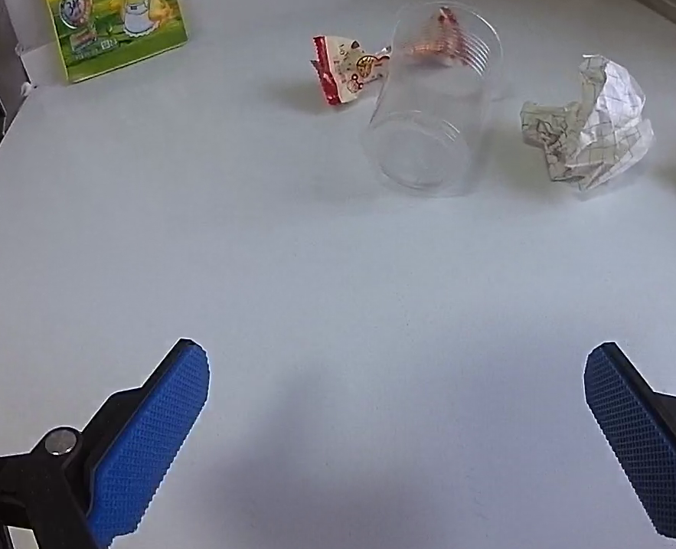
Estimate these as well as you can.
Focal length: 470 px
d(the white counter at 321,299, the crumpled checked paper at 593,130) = 148 mm
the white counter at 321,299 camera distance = 197 mm
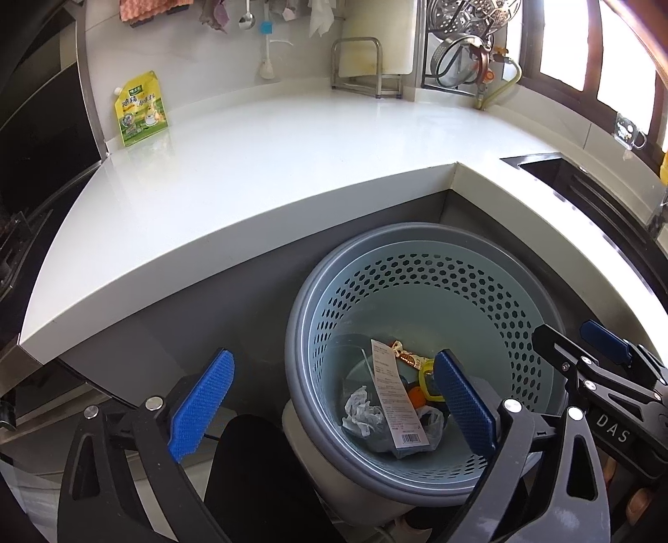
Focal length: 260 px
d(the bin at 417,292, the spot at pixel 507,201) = 168 mm
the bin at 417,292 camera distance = 331 mm
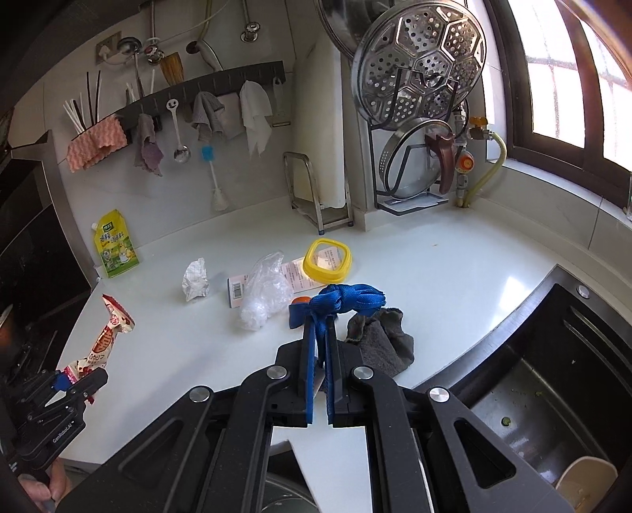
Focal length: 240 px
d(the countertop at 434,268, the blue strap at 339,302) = 311 mm
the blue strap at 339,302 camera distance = 113 mm
